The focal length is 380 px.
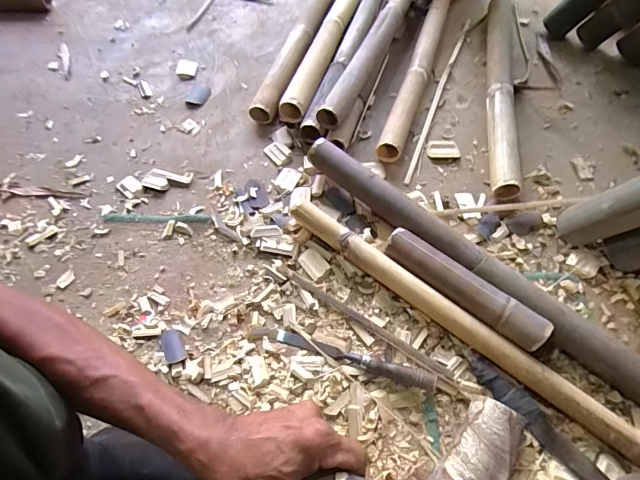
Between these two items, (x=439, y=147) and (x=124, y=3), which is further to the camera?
(x=124, y=3)

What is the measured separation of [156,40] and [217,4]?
0.209m

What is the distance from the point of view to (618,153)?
2.682 feet

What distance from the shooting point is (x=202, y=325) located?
0.601 metres

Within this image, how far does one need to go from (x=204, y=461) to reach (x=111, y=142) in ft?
2.408

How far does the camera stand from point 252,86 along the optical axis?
0.905m

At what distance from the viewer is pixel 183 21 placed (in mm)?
994

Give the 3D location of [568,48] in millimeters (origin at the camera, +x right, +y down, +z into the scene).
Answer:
(611, -471, 998)

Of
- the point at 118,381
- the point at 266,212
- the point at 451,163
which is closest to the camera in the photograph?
the point at 118,381

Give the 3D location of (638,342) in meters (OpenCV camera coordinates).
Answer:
(0.496, 0.161, 0.622)

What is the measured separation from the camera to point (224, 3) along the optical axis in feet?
3.417

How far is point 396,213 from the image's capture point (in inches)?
26.63

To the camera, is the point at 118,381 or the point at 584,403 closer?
the point at 118,381

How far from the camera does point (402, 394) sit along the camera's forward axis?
1.841 feet

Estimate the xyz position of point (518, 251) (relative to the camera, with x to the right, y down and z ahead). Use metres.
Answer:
(0.348, 0.021, 0.694)

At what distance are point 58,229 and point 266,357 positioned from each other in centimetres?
46.1

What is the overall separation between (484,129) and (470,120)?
3.6cm

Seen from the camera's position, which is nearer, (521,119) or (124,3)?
(521,119)

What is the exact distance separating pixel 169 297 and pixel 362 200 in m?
0.382

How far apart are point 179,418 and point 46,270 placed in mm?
514

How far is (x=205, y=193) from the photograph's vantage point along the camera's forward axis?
73.3 cm

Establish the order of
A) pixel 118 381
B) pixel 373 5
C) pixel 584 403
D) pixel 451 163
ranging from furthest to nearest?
1. pixel 373 5
2. pixel 451 163
3. pixel 584 403
4. pixel 118 381

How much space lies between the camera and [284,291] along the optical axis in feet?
2.078
